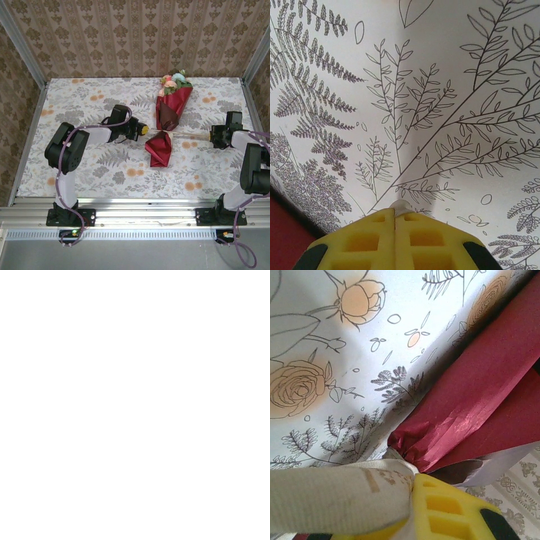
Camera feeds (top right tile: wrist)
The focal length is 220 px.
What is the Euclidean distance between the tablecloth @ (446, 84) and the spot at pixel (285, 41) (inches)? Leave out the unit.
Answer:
3.4
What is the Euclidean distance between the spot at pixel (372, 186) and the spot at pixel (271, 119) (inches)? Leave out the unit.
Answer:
3.8
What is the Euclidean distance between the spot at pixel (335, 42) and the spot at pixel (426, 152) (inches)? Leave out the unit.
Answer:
2.5
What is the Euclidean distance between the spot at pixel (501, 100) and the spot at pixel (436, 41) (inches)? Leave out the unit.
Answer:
1.2
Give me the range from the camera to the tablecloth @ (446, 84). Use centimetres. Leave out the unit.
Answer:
8.1
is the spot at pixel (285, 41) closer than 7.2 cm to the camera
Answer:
No
